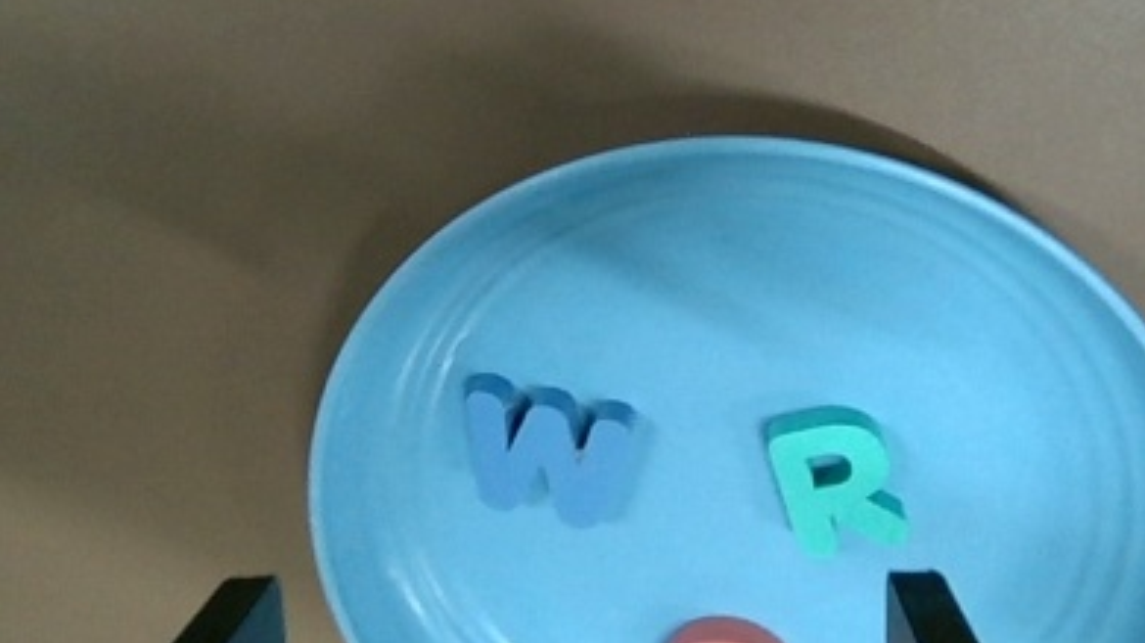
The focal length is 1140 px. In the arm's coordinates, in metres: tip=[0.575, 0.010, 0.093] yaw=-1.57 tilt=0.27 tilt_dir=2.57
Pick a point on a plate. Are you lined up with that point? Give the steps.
Plate: pixel (1037, 353)
Going straight down, the gripper lands at: (669, 313)
Gap right in the picture ≈ 0.079 m
Gap up in the picture ≈ -0.005 m
Picture right, in the arm's axes = (cos(yaw), sin(yaw)) = (cos(-1.57), sin(-1.57)) = (0.001, -1.000)
Picture up, in the arm's axes = (-sin(yaw), cos(yaw)) = (1.000, 0.001)
Move = gap right × picture right + gap up × picture up = 0.079 × (0.001, -1.000) + (-0.005) × (1.000, 0.001) = (-0.005, -0.079) m
Target = tip + move = (0.575, 0.010) + (-0.005, -0.079) = (0.570, -0.069) m
Distance to move = √((-0.005)² + (-0.079)²) = 0.079 m
Lined up (within 0.02 m)? 0.079 ≥ 0.02, so no
